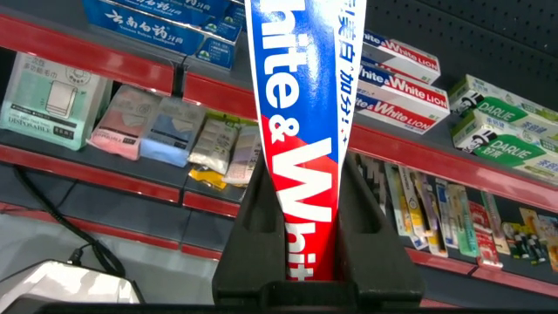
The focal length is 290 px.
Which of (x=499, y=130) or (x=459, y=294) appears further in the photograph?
(x=459, y=294)

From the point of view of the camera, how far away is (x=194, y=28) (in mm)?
344

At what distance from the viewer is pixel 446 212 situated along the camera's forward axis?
87.1 centimetres

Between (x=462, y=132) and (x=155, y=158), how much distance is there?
2.158 feet

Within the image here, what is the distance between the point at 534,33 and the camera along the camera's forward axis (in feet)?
1.804

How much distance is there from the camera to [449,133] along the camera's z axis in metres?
0.436

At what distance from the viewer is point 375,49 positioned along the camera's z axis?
411 mm

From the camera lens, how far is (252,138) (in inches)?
30.72

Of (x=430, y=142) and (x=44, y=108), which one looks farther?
(x=44, y=108)

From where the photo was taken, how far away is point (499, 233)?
88.2cm

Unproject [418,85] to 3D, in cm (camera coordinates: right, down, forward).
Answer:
(19.9, -10.0, 38.6)

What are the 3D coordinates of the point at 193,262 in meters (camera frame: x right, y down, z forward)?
(-0.299, 0.400, 1.107)

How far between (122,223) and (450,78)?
1.072 meters

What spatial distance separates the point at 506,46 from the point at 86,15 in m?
0.741

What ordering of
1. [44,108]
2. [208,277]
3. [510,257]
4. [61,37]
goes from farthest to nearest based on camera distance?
[208,277]
[510,257]
[44,108]
[61,37]

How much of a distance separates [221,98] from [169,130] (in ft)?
1.342

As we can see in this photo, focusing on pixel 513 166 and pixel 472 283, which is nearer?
pixel 513 166

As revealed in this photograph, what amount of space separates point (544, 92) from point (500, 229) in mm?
462

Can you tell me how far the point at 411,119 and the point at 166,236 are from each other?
2.979ft

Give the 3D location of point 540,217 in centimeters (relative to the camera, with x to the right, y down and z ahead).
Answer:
(90.5, 19.8, 95.9)

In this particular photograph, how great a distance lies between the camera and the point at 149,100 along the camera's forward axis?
2.513 feet

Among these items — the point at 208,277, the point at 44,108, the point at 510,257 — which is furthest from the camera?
the point at 208,277

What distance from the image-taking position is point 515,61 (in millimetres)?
599
